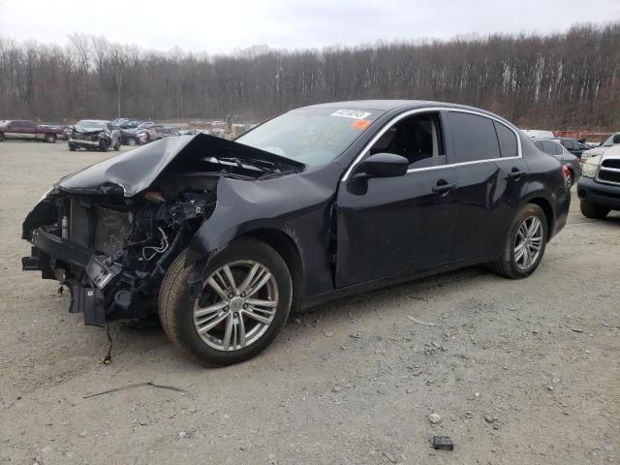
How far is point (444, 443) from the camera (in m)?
2.42
